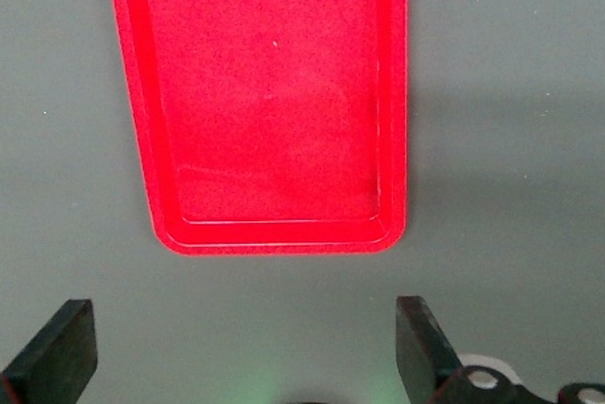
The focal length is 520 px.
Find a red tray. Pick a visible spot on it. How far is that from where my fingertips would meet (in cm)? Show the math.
Where the fingertips would meet: pixel (247, 331), depth ≈ 16.4 cm
Red tray: pixel (263, 23), depth ≈ 49.7 cm
Ahead = object depth - fingertip depth = 49.7 - 16.4 = 33.3 cm
Right of the fingertips ≈ -0.6 cm
Down from the fingertips ≈ -17.1 cm
Distance = √(ahead² + right² + down²) = √(33.3² + (-0.6)² + (-17.1)²) = 37.4 cm
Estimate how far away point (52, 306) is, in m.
0.64
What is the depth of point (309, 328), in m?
0.61
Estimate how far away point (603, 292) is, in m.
0.56
